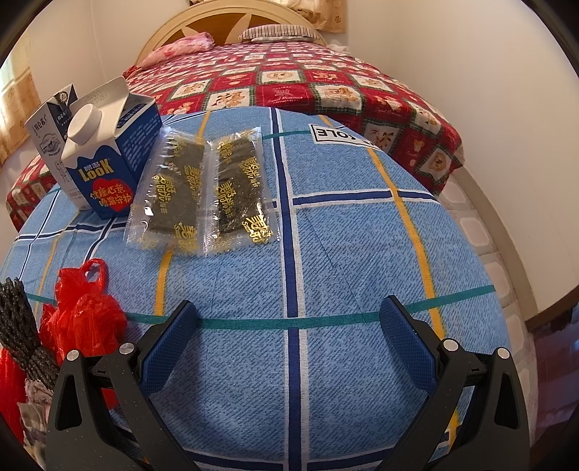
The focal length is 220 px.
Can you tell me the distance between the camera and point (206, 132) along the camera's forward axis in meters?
0.196

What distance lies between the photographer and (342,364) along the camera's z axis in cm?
8.6

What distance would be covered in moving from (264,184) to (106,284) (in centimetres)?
13.3

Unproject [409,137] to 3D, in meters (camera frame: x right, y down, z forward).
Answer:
(0.234, -0.192, 0.350)

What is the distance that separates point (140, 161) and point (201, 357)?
141 millimetres

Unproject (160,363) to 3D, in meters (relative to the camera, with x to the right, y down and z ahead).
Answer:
(-0.048, 0.048, 0.065)

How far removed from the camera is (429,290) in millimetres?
102

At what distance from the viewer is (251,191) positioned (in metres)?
0.145

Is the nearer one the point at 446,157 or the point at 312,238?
the point at 312,238

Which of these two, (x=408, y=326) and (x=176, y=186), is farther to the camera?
(x=176, y=186)

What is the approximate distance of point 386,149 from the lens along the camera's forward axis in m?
0.374

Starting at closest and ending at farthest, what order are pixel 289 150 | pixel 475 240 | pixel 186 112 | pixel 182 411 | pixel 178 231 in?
pixel 182 411 < pixel 178 231 < pixel 289 150 < pixel 186 112 < pixel 475 240

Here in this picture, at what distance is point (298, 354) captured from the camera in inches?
3.60

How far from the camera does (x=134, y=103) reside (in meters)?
0.118

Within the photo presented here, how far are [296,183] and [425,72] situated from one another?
190.1cm

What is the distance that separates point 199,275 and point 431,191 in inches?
22.31

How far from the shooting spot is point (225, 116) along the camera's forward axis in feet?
0.699

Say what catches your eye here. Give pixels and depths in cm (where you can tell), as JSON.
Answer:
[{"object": "taller grey-white carton", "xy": [48, 134]}, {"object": "blue LOOK carton", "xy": [108, 159], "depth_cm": 11.0}, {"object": "crumpled red plastic bag", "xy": [83, 308]}]
